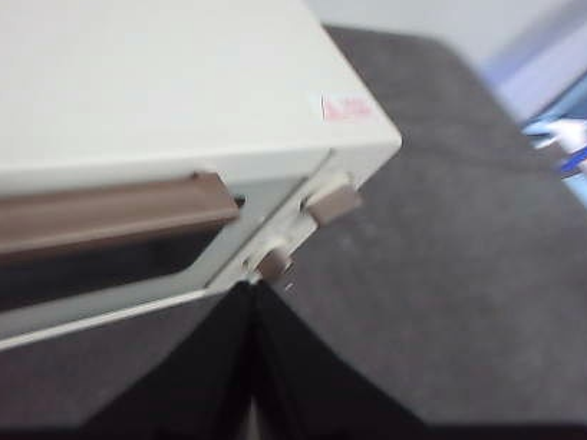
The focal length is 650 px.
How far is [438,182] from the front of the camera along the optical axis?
818 millimetres

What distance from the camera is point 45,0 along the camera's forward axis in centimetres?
30.2

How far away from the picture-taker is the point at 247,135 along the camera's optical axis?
0.323 metres

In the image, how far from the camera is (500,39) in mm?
1254

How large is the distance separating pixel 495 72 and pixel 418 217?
0.753m

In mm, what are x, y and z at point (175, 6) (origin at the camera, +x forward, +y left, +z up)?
(358, 66, 121)

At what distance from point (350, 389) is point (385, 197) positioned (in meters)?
0.654

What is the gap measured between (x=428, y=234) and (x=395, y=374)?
207mm

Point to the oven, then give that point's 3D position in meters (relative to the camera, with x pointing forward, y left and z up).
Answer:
[53,70], at (0.277, 0.105, 0.066)

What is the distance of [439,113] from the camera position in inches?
36.86

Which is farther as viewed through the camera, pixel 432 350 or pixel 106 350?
pixel 432 350

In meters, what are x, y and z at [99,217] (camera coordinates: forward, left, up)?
(0.260, 0.079, 0.001)

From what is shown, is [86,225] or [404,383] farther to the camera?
[404,383]

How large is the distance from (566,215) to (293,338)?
0.926 metres

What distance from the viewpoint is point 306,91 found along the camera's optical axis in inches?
14.79

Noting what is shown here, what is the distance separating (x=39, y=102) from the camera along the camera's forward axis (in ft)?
0.859

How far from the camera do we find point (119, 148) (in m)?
0.271

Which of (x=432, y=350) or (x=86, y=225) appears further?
(x=432, y=350)
